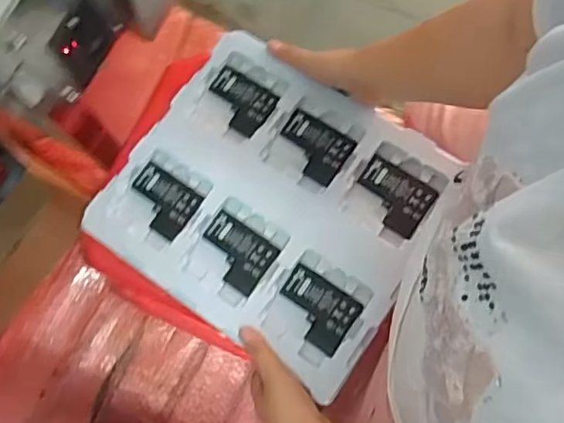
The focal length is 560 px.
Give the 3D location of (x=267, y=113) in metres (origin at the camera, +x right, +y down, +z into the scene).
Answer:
(-0.016, -0.107, 0.609)

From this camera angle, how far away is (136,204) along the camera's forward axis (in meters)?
0.593

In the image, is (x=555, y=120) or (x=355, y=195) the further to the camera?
(x=355, y=195)

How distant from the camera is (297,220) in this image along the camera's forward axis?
568 millimetres

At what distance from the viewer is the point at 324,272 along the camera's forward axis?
0.558m

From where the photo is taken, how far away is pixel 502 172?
274 millimetres

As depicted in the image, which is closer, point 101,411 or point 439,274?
point 439,274

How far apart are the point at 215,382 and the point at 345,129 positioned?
0.682 metres

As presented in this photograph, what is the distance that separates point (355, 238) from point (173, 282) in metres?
0.191

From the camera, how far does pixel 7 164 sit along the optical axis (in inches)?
33.54

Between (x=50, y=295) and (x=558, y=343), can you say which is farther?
(x=50, y=295)

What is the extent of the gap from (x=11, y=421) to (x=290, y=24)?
0.972 m

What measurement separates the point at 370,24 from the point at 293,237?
0.810m

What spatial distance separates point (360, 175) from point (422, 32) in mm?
165

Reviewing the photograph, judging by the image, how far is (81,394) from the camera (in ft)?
3.476

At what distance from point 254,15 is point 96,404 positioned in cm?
86.3

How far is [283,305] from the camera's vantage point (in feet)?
1.807

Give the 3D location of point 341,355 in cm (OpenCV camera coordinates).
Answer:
(5.7, 13.8, 53.2)

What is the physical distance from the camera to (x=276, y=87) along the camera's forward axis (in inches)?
24.25

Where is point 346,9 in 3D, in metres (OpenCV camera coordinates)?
(0.142, -0.444, 1.219)

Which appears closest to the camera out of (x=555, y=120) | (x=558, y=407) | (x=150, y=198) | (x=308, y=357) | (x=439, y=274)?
(x=558, y=407)

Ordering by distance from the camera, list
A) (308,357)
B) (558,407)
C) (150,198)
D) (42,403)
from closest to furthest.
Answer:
(558,407) < (308,357) < (150,198) < (42,403)

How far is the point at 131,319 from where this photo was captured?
3.573 feet
